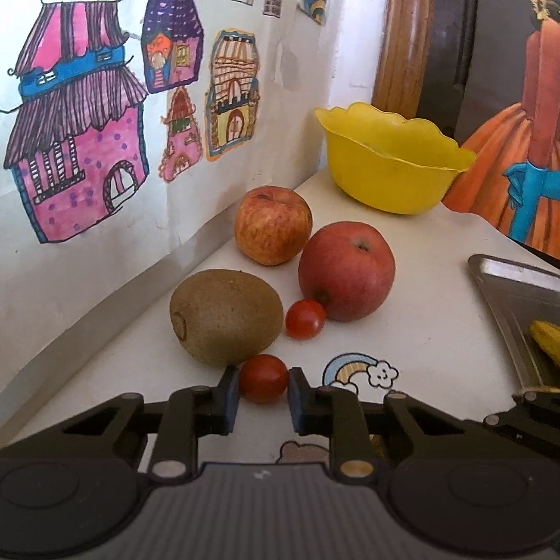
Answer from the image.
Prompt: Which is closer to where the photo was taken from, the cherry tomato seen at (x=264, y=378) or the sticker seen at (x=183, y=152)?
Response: cherry tomato

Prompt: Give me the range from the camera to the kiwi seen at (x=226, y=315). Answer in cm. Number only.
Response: 16

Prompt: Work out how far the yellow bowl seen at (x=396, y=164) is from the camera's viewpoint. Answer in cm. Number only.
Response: 30

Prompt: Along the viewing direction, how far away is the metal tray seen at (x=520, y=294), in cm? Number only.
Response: 27

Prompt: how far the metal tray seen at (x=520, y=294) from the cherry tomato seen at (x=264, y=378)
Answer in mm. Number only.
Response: 319

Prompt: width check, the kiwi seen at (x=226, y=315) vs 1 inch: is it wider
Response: yes

